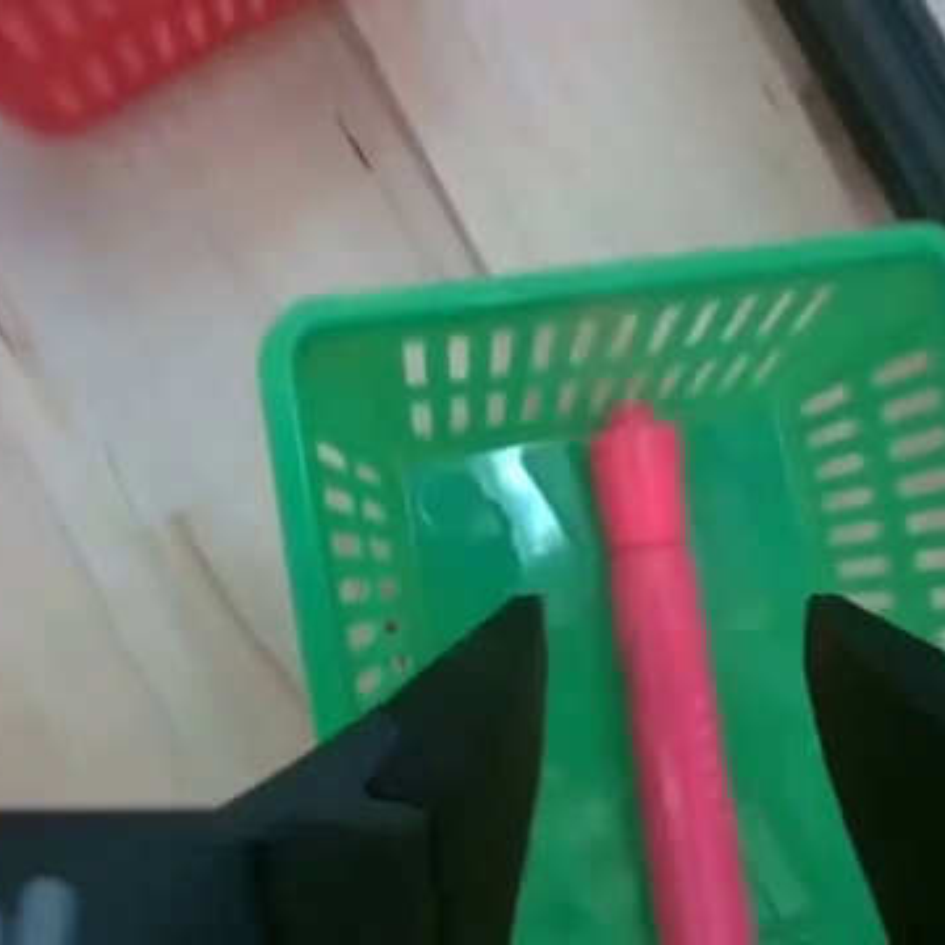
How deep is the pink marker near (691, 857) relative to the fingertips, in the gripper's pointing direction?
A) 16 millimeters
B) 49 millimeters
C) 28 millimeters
C
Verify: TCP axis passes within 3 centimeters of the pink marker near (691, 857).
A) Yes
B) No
B
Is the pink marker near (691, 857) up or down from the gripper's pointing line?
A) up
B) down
B
